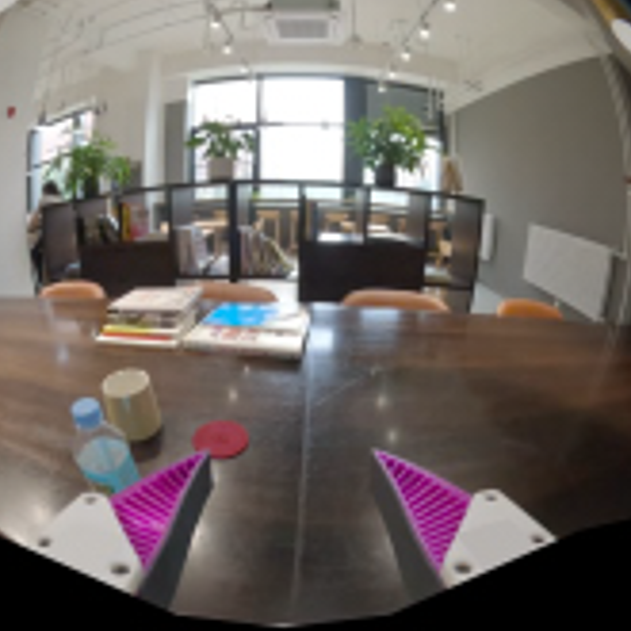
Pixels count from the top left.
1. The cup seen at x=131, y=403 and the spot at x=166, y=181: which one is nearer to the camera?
It looks like the cup seen at x=131, y=403 is nearer.
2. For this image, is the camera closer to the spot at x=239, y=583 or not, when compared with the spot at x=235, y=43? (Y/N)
Y
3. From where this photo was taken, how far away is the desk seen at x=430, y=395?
That's 62.8 centimeters.
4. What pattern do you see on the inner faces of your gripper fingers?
They have a pattern of ridges or stripes.
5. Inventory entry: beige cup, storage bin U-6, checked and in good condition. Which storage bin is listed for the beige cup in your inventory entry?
The beige cup is listed under storage bin U-6.
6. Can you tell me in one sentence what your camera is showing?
My camera shows a dark wooden table with books, a bottle, a beige cup and a red disc on it, in a bright room with shelves and plants behind.
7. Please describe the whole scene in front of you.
I'm looking across a dark, shiny wooden table with stacked books, a plastic bottle, a beige cup and a flat red disc on it. Orange-brown chairs line the far side, and behind them is a dark shelving unit topped with green potted plants. Large windows let in daylight, and my two gripper fingers reach in from the bottom of the view.
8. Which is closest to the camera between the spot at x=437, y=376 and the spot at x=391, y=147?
The closer one is the spot at x=437, y=376.
